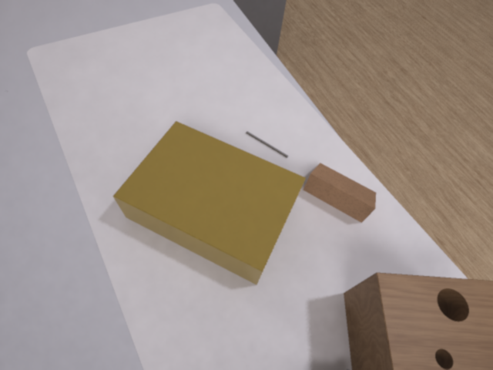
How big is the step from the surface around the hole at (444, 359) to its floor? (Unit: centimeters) 1.3
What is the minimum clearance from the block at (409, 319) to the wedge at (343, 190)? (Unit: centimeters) 7.5
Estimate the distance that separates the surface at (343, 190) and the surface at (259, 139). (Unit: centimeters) 12.1
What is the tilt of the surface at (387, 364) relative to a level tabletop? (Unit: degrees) 89
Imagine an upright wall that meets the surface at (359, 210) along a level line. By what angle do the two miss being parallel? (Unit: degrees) 0
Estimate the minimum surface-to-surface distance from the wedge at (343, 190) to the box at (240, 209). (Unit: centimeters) 1.6
